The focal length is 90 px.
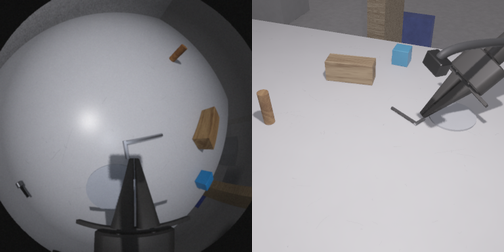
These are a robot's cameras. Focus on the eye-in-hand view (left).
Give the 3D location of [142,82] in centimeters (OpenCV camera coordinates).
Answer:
(3.1, -8.2, 15.4)

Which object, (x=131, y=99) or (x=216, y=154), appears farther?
(x=216, y=154)

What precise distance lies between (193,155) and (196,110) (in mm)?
117

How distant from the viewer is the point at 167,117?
0.156 m

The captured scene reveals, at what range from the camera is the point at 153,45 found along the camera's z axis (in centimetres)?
19.1

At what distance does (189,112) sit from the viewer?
17.7cm

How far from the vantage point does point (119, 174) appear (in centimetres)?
11.8

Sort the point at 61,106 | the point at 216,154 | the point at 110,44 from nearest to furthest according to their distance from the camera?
the point at 61,106 < the point at 110,44 < the point at 216,154

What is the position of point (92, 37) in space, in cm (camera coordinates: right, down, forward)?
(-8.8, -23.3, 14.5)

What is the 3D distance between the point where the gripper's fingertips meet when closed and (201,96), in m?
0.281

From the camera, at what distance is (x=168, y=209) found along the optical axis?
133mm

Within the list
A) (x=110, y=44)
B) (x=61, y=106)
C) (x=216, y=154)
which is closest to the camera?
(x=61, y=106)

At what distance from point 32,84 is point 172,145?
300 millimetres

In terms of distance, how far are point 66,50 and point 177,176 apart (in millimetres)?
367

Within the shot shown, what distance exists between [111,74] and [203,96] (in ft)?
0.953

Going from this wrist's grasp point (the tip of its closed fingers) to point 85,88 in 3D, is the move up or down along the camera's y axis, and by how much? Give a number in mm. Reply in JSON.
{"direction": "up", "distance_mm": 108}

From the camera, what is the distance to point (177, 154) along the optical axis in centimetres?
15.2

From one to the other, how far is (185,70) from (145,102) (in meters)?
0.211

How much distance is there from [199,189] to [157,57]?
40.4 centimetres

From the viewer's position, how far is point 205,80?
0.808 feet

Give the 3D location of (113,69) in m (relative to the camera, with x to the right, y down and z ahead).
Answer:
(-0.024, -0.104, 0.143)

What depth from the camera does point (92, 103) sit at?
12.6cm

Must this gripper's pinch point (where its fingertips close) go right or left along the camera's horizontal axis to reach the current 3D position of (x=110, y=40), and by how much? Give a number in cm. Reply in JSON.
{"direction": "left", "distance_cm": 5.2}

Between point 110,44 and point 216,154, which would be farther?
point 216,154

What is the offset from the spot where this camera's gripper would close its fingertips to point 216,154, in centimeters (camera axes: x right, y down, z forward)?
(32.7, 5.9, 7.9)
